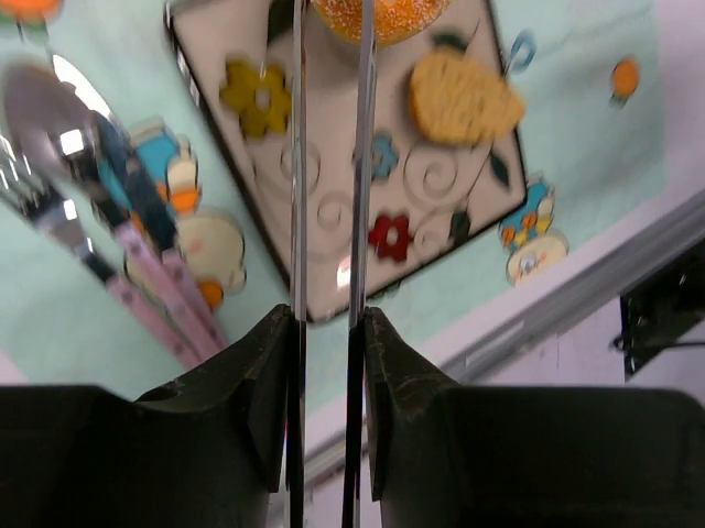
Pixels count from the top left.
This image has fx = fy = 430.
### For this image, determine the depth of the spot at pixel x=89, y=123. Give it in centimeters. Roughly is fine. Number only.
23

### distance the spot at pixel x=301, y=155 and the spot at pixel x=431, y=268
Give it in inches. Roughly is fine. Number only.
6

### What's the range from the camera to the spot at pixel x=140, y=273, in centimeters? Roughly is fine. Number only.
25

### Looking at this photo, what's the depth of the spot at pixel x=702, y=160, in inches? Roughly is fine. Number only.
18

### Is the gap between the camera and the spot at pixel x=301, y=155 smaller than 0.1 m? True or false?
false

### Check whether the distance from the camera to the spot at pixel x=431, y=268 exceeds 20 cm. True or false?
true

